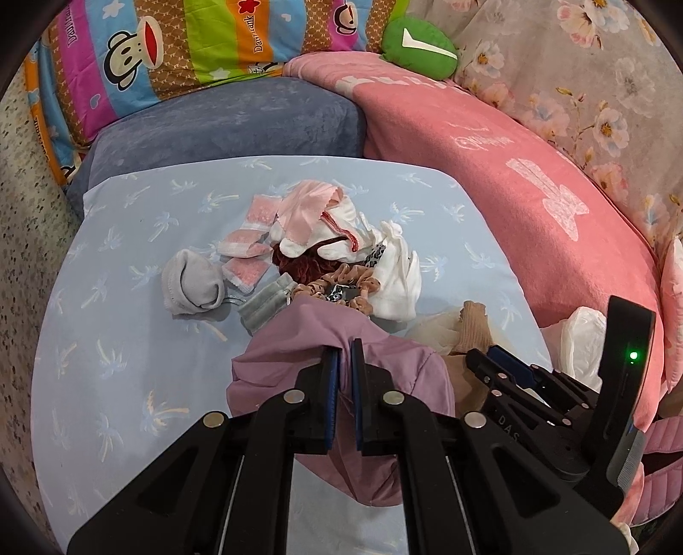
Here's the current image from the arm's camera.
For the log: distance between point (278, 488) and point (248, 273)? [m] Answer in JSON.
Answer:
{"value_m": 0.220}
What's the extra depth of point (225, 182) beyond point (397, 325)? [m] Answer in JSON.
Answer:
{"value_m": 0.081}
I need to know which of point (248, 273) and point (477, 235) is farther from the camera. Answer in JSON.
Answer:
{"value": "point (477, 235)"}
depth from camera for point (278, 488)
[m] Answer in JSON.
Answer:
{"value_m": 0.042}
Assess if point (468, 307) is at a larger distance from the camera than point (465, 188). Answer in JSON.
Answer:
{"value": false}
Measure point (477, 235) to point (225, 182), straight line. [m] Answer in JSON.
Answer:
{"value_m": 0.375}
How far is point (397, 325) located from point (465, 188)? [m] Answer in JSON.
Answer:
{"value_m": 0.355}
